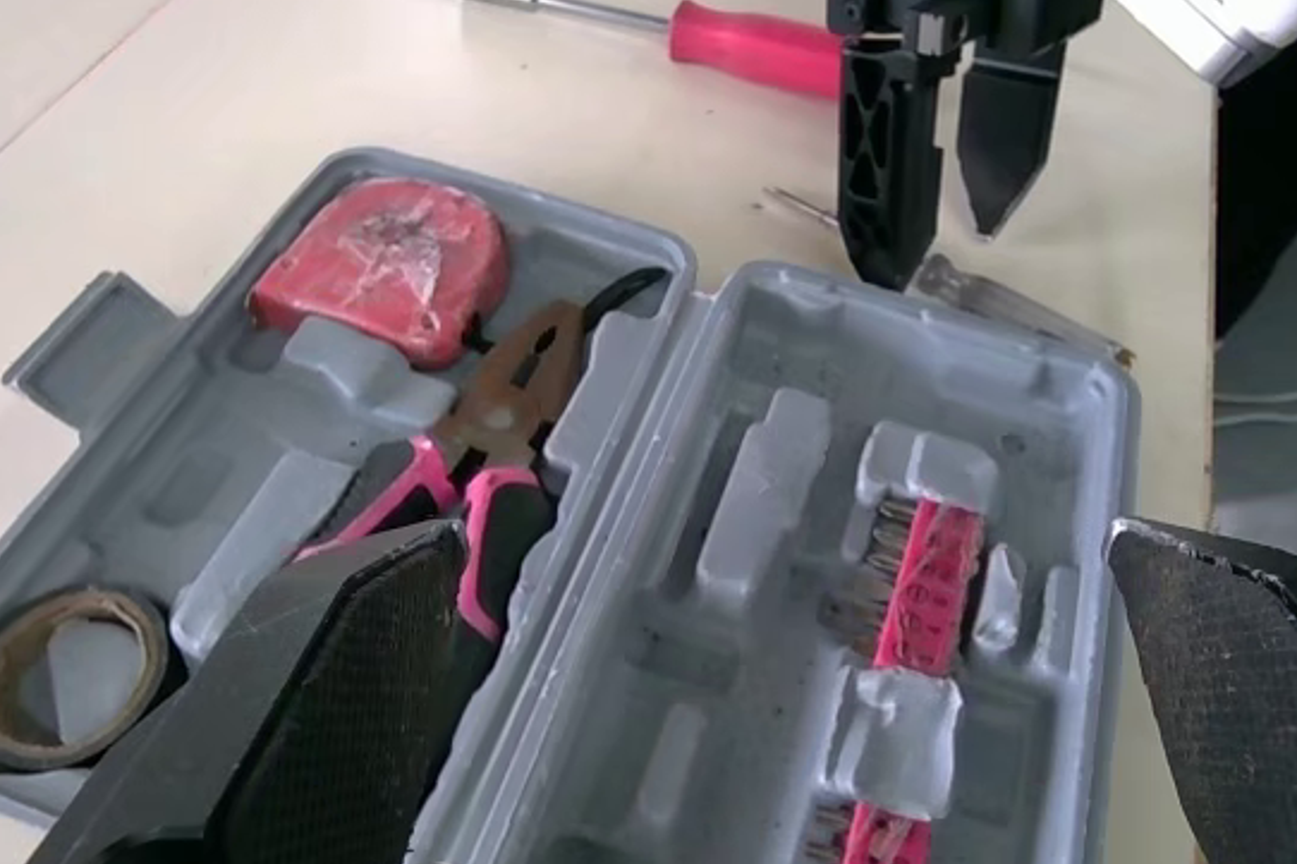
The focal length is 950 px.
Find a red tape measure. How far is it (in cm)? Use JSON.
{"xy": [393, 254], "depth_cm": 26.5}
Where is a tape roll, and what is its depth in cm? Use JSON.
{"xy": [46, 673], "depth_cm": 20.8}
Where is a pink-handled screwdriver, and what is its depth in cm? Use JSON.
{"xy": [726, 29], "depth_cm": 34.9}
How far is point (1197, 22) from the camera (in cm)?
19.5
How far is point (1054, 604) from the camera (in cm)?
22.7
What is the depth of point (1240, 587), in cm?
8.0
